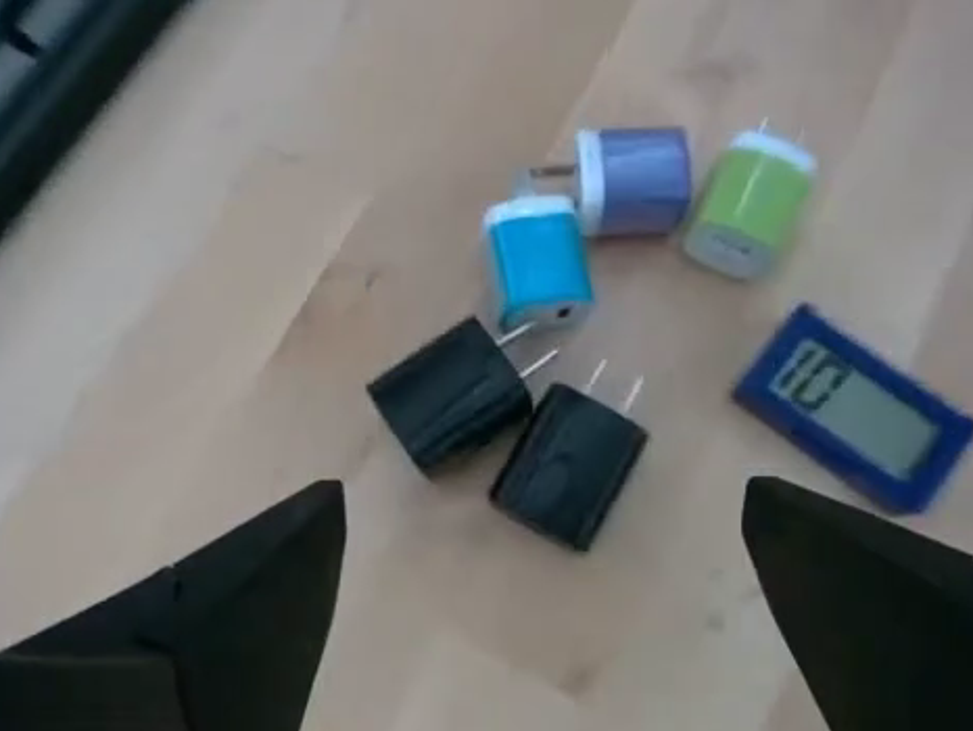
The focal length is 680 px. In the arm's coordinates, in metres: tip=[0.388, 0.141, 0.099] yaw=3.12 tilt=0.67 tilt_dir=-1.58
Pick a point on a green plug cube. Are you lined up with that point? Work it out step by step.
Green plug cube: pixel (754, 203)
Where the gripper would land, going straight down: (519, 551)
Offset right in the image: about 0.072 m
Offset up in the image: about 0.098 m
Image right, in the arm's axes = (cos(yaw), sin(yaw)) = (cos(3.12), sin(3.12)) = (-1.000, 0.022)
Image up, in the arm's axes = (-sin(yaw), cos(yaw)) = (-0.022, -1.000)
Move = offset right * image right + offset up * image up = 0.072 * (-1.000, 0.022) + 0.098 * (-0.022, -1.000) = (-0.074, -0.096) m
Goal = tip + move = (0.388, 0.141) + (-0.074, -0.096) = (0.314, 0.045) m
Length of the move = sqrt((-0.074)^2 + (-0.096)^2) = 0.121 m
Lined up (within 0.02 m)? 0.121 >= 0.02, so no
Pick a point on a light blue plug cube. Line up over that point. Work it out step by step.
Light blue plug cube: pixel (535, 264)
Where the gripper would land, going straight down: (519, 551)
Offset right in the image: about 0.006 m
Offset up in the image: about 0.080 m
Image right, in the arm's axes = (cos(yaw), sin(yaw)) = (cos(3.12), sin(3.12)) = (-1.000, 0.022)
Image up, in the arm's axes = (-sin(yaw), cos(yaw)) = (-0.022, -1.000)
Move = offset right * image right + offset up * image up = 0.006 * (-1.000, 0.022) + 0.080 * (-0.022, -1.000) = (-0.008, -0.080) m
Goal = tip + move = (0.388, 0.141) + (-0.008, -0.080) = (0.380, 0.061) m
Length of the move = sqrt((-0.008)^2 + (-0.080)^2) = 0.080 m
Lined up before moving (within 0.02 m)? 0.080 >= 0.02, so no
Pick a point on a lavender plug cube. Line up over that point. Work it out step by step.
Lavender plug cube: pixel (635, 178)
Where the gripper would land, going straight down: (519, 551)
Offset right in the image: about 0.038 m
Offset up in the image: about 0.108 m
Image right, in the arm's axes = (cos(yaw), sin(yaw)) = (cos(3.12), sin(3.12)) = (-1.000, 0.022)
Image up, in the arm's axes = (-sin(yaw), cos(yaw)) = (-0.022, -1.000)
Move = offset right * image right + offset up * image up = 0.038 * (-1.000, 0.022) + 0.108 * (-0.022, -1.000) = (-0.040, -0.107) m
Goal = tip + move = (0.388, 0.141) + (-0.040, -0.107) = (0.348, 0.034) m
Length of the move = sqrt((-0.040)^2 + (-0.107)^2) = 0.114 m
Lined up before moving (within 0.02 m)? 0.114 >= 0.02, so no
